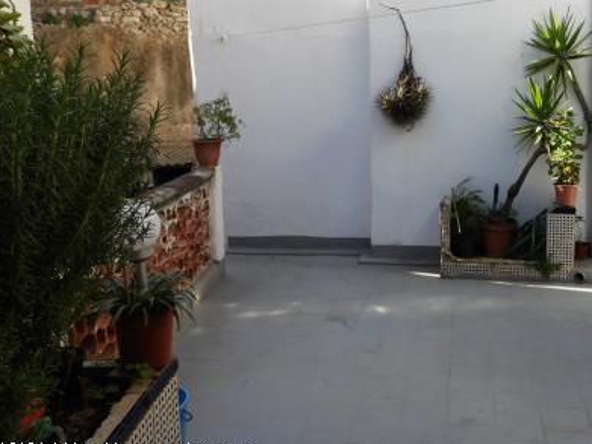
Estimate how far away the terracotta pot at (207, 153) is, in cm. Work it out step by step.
Endpoints: (207, 138), (207, 168)
Actual size ≈ 25.3 cm
Size in pixels = 168 − 138 = 30 px
Focal length ≈ 610 px
Distance = focal length × actual size / size in pixels = 610 × 25.3 / 30 = 514.4 cm
